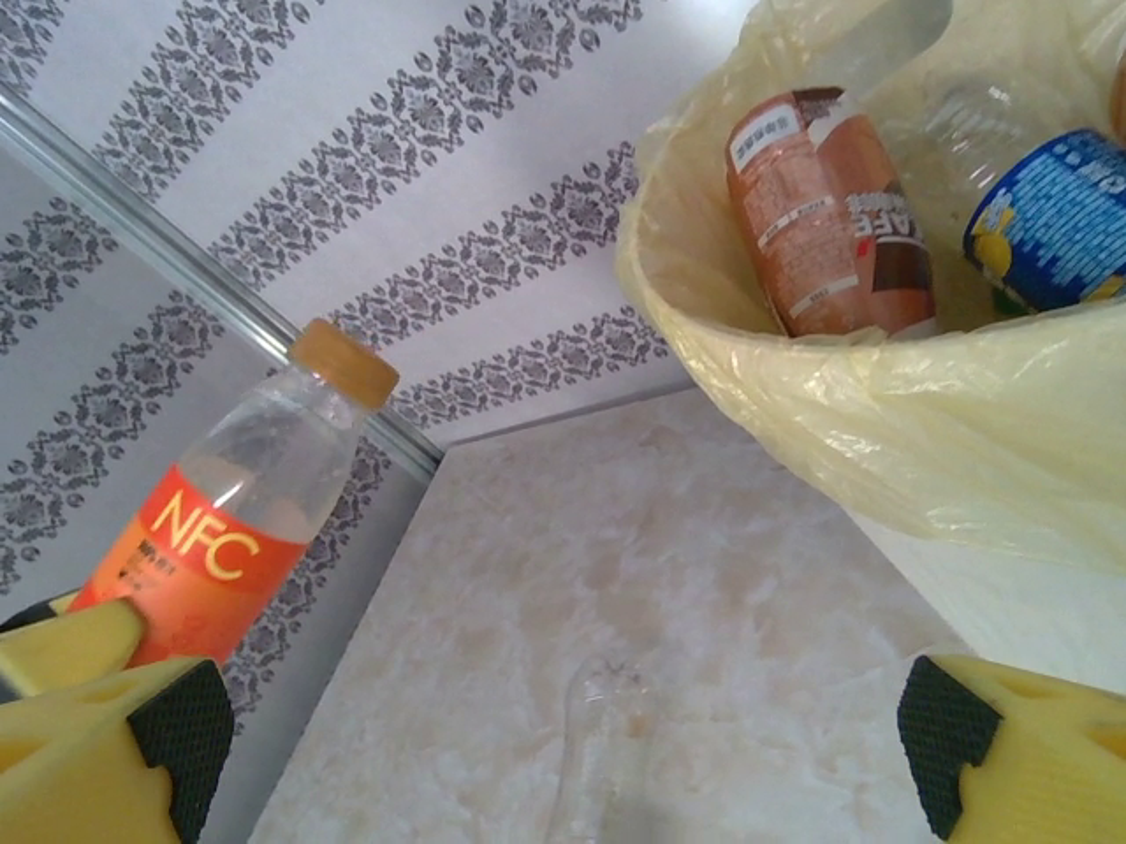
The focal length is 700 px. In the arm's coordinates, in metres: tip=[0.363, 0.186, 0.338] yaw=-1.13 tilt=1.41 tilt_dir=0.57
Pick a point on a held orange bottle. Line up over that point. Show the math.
Held orange bottle: pixel (212, 545)
Where the gripper would land: below the picture
Gap right in the picture ≈ -0.152 m
Gap up in the picture ≈ 0.113 m
Picture right, in the arm's axes = (cos(yaw), sin(yaw)) = (cos(-1.13), sin(-1.13)) = (0.427, -0.904)
Picture up, in the arm's axes = (-sin(yaw), cos(yaw)) = (0.904, 0.427)
Move = gap right * picture right + gap up * picture up = -0.152 * (0.427, -0.904) + 0.113 * (0.904, 0.427) = (0.037, 0.186) m
Target = tip + move = (0.363, 0.186) + (0.037, 0.186) = (0.400, 0.372) m
Distance to move = sqrt(0.037^2 + 0.186^2) = 0.190 m
Lined up already (within 0.02 m)? 0.190 >= 0.02, so no
